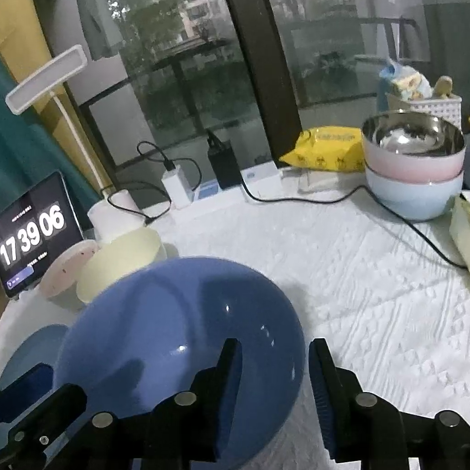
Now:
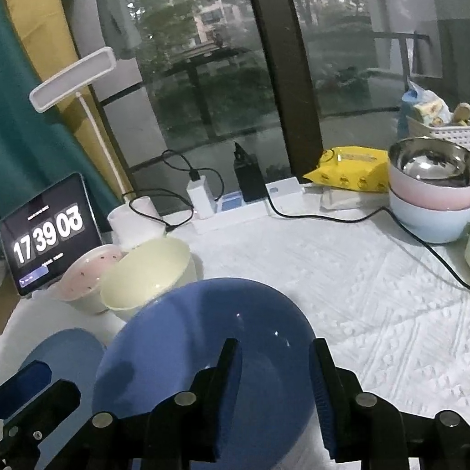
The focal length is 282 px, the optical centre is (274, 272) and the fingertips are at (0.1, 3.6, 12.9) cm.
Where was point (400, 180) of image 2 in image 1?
[376, 156]
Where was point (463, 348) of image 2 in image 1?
[449, 330]
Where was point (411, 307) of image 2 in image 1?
[392, 288]
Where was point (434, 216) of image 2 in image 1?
[415, 190]
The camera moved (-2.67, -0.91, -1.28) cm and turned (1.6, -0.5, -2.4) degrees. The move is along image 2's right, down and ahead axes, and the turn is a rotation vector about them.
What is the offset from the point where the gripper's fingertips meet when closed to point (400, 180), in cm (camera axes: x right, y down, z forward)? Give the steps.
Match in image 1: (376, 156)
Lens distortion: too large to triangulate
Depth by eye ≈ 26.6 cm
Right of the camera ≈ 13.2 cm
Down from the camera ≈ -9.7 cm
Offset = (right, down, depth) − fingertips = (13.2, -9.7, 26.6) − (0.1, 3.6, 12.9) = (13.1, -13.3, 13.7) cm
Between the fingers? no
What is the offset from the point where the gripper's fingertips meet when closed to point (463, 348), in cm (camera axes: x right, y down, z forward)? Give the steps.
Match in image 1: (449, 330)
Lens distortion: too large to triangulate
Depth by eye ≈ 20.6 cm
Right of the camera ≈ 17.0 cm
Down from the camera ≈ 6.9 cm
Offset = (right, down, depth) − fingertips = (17.0, 6.9, 20.6) − (0.1, 3.6, 12.9) = (16.9, 3.3, 7.7) cm
Between the fingers? no
